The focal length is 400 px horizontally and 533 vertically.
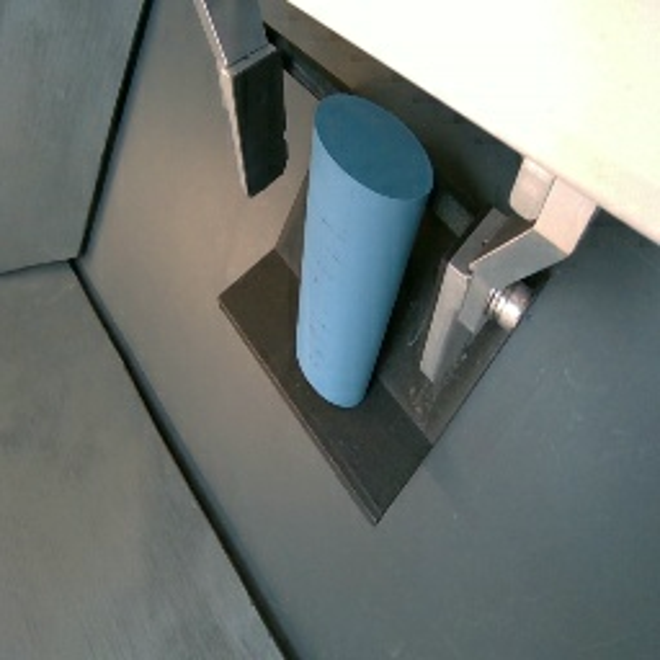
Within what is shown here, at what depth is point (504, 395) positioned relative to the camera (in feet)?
0.59

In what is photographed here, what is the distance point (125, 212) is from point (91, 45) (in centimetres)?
8.9

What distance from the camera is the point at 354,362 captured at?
6.69 inches

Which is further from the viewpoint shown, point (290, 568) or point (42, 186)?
point (42, 186)

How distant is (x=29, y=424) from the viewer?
1.007 feet

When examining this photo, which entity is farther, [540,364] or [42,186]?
[42,186]

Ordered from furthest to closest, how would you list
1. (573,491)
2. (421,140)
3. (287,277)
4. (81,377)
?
(81,377) → (287,277) → (421,140) → (573,491)

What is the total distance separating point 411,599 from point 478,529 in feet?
0.17

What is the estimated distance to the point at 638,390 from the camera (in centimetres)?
15.5

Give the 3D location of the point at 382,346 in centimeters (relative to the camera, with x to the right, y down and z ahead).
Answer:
(3.0, 0.6, 20.3)

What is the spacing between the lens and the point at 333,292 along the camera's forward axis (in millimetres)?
147

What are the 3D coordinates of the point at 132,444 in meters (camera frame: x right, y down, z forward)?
(-0.143, 0.065, 0.300)

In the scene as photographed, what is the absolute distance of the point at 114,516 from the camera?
282 mm

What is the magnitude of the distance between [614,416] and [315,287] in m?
0.13

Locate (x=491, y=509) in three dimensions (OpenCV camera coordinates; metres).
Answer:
(0.079, 0.063, 0.188)

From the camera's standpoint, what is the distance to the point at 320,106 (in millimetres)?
129

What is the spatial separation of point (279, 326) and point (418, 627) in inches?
5.55

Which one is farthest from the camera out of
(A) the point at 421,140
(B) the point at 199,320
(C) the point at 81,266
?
(C) the point at 81,266

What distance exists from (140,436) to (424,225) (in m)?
0.24

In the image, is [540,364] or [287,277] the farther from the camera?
[287,277]

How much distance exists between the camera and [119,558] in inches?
10.72

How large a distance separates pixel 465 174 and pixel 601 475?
0.366 ft

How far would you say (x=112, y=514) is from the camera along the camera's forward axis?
28.2cm
